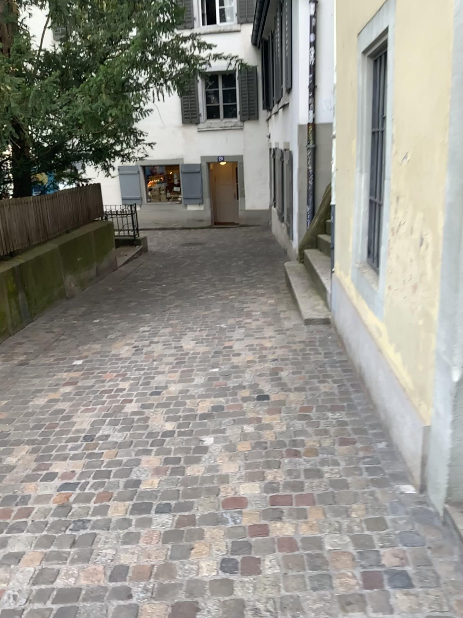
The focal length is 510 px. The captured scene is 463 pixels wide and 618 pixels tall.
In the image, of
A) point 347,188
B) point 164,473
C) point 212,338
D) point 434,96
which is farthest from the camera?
point 212,338

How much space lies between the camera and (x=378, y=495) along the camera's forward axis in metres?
2.37

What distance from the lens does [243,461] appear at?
2768 mm

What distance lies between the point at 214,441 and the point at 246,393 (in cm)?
69

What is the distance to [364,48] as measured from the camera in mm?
3387

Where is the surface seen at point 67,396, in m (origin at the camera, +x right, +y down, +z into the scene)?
(-1.23, 0.71, 3.86)

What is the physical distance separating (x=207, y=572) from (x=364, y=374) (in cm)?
183

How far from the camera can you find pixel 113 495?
2.57 meters

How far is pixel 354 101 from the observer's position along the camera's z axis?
3637mm

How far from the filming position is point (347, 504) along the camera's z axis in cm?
233

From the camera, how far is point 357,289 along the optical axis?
3896 millimetres

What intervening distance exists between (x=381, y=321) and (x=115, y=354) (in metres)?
2.60

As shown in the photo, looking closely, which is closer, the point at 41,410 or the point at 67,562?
the point at 67,562

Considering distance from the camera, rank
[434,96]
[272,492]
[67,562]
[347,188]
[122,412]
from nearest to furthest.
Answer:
[434,96] < [67,562] < [272,492] < [122,412] < [347,188]

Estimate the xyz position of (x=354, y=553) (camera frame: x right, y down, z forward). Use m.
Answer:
(0.49, 0.99, 2.03)

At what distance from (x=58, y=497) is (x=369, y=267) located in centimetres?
263

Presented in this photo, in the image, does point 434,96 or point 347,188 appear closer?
point 434,96

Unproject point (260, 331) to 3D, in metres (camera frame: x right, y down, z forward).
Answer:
(0.29, 0.27, 4.93)

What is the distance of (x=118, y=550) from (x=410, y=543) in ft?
3.97

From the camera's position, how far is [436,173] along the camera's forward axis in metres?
2.00

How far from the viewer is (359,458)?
2672 millimetres

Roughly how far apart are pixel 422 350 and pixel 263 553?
1089 mm

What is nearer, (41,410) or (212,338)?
(41,410)
